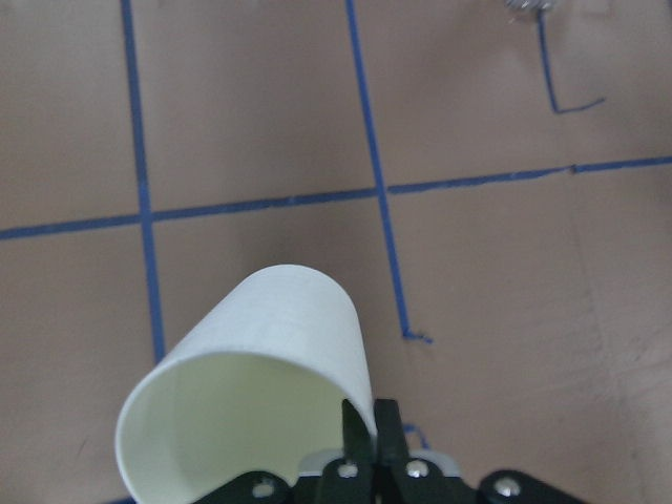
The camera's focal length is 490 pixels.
[INFO] pixel (111, 90) distance from lens: 48 cm
[INFO] depth order pixel (12, 422) vs pixel (616, 355) - farther: pixel (616, 355)
[INFO] lens-to-pixel (317, 66) distance: 54 cm
[INFO] distance from camera to pixel (537, 444): 52 cm
[INFO] 3D distance between pixel (111, 90) and pixel (12, 422): 31 cm
